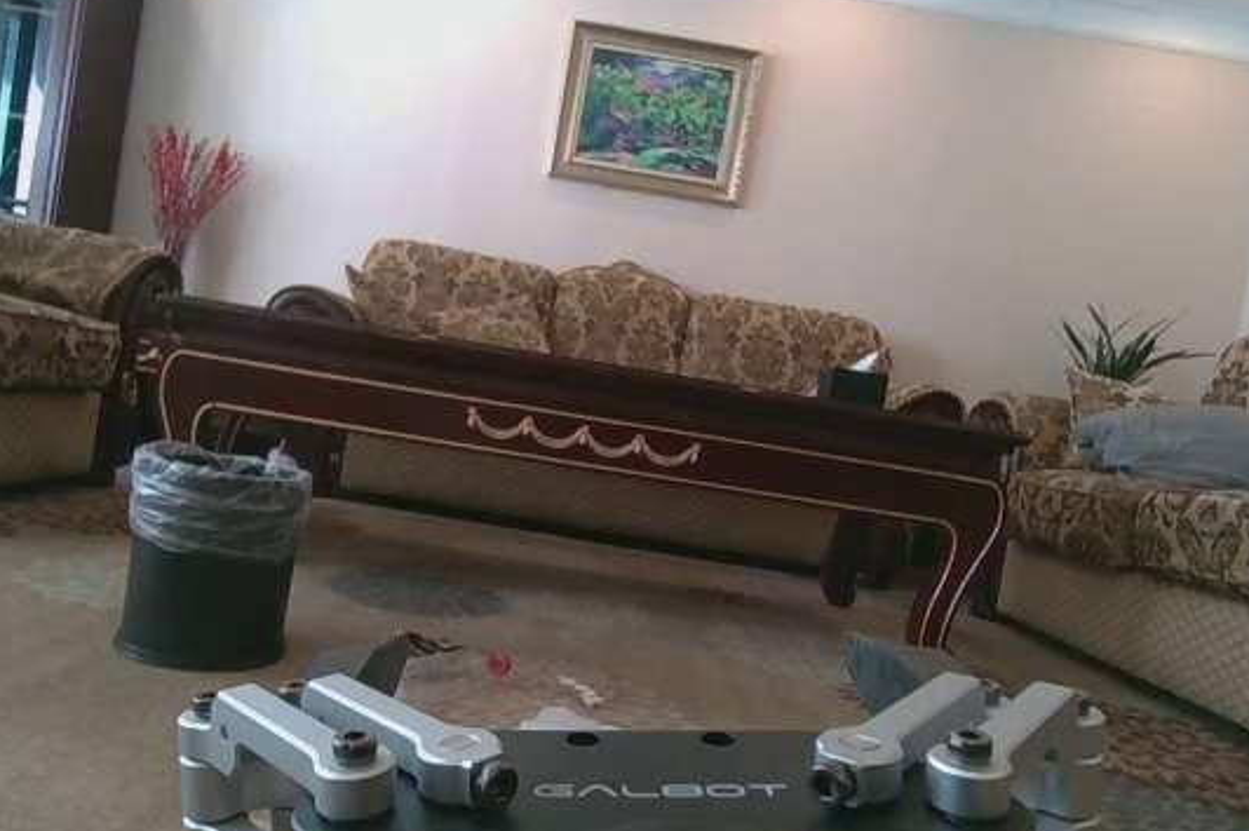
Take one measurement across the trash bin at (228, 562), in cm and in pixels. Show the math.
True span: about 20.3 cm
Opposite edges: (133, 550), (292, 570)
Apparent span = sqrt((292 - 133)^2 + (570 - 550)^2) = 160 px
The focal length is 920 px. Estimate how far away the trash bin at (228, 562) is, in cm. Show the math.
Distance from the camera = focal length * true span / apparent span = 920 * 20.3 / 160 = 116.7 cm
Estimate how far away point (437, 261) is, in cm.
355.7
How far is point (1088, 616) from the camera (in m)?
2.15
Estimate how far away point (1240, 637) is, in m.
1.68
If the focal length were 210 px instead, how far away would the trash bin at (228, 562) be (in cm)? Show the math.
Distance from the camera = focal length * true span / apparent span = 210 * 20.3 / 160 = 26.6 cm
